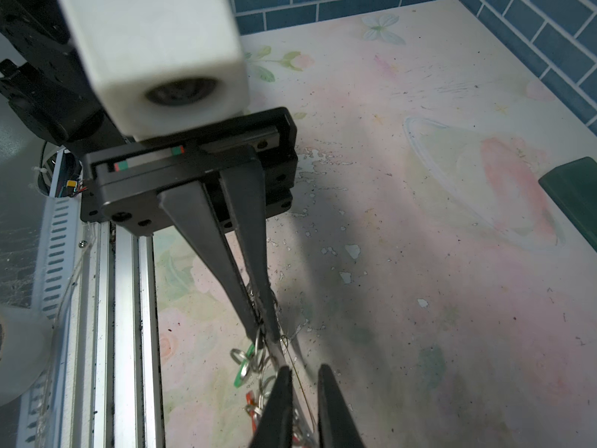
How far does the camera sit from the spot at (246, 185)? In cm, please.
Roughly 11.4 cm.
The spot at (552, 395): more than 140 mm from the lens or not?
yep
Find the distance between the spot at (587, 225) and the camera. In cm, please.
Roughly 33.0 cm.
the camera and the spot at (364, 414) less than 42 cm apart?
yep
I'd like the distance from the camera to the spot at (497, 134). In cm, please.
Roughly 41.8 cm from the viewpoint.
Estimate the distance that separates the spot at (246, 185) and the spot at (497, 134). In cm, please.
Roughly 48.0 cm in a straight line.
